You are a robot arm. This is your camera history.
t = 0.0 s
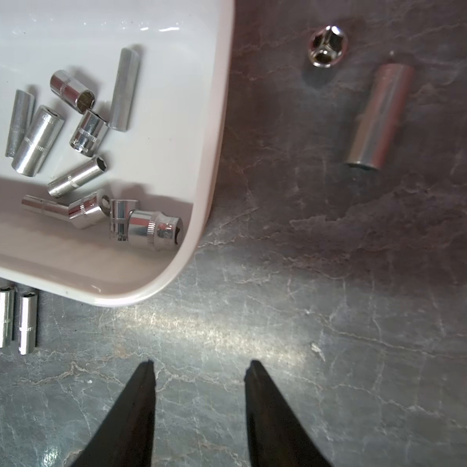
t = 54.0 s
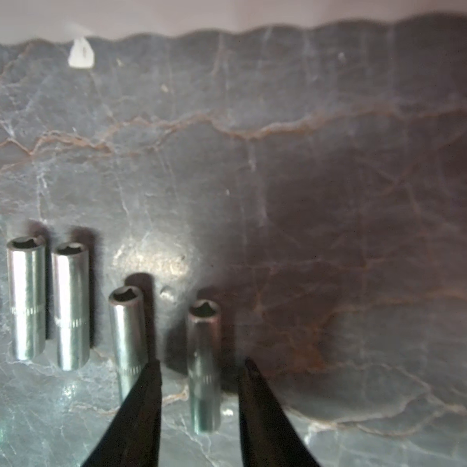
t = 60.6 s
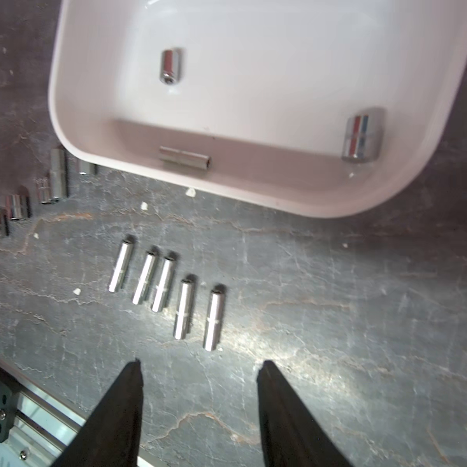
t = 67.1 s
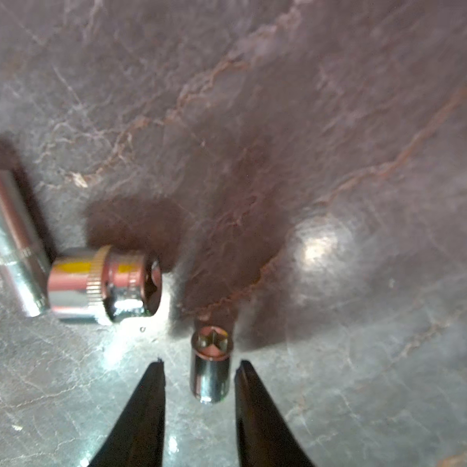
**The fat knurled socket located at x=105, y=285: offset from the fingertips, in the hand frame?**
2.7cm left, 4.0cm up, 0.0cm back

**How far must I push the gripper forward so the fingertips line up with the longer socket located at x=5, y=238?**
about 1.3cm

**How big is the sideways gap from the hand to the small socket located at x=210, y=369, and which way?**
0.5cm right

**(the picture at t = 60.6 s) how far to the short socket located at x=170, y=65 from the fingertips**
about 22.6cm

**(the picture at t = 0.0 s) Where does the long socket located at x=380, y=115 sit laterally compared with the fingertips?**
9.0cm right

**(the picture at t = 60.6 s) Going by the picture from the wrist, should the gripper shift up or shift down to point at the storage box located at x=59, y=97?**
up

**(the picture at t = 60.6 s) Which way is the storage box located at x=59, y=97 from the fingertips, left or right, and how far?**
10.5cm left

